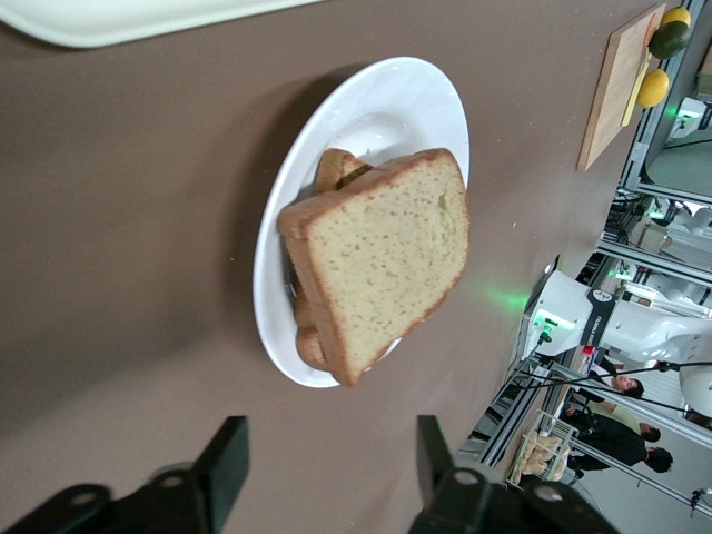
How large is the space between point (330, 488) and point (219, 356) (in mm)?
256

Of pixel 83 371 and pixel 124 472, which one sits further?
pixel 124 472

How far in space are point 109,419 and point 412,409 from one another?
40.6 cm

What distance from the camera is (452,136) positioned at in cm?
32.5

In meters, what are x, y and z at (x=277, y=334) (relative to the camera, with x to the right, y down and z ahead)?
(-0.047, 0.036, 0.248)

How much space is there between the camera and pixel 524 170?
0.586 meters

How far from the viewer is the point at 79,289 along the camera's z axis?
177 millimetres

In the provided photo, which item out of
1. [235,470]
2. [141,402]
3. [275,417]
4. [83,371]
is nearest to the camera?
[235,470]

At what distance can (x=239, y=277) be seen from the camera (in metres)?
0.246

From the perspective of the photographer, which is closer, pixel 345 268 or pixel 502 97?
pixel 345 268

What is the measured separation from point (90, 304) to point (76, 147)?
66mm

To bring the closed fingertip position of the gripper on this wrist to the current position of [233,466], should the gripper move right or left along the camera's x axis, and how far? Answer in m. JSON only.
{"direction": "left", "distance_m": 0.031}

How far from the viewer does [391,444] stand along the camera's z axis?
53.4 centimetres

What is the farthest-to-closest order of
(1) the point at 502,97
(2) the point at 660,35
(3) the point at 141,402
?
(2) the point at 660,35 > (1) the point at 502,97 > (3) the point at 141,402

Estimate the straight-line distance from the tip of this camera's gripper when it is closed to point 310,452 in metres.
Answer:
0.239

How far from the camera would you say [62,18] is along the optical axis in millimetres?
140

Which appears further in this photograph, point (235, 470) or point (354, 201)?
point (354, 201)

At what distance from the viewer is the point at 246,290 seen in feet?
0.833

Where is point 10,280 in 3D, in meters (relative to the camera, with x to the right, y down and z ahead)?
(-0.128, 0.003, 0.157)

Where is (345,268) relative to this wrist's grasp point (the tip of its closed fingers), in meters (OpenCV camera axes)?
(0.003, -0.064, 0.069)

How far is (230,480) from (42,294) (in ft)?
0.344

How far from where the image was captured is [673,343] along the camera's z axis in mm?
845

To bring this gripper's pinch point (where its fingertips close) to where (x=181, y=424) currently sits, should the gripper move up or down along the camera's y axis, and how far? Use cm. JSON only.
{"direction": "down", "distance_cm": 2.6}

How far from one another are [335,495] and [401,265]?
0.309 metres

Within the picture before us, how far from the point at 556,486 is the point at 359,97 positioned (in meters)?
0.202

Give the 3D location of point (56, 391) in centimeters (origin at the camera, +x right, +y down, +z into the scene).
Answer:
(-13.0, 5.1, 18.4)

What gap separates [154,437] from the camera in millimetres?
234
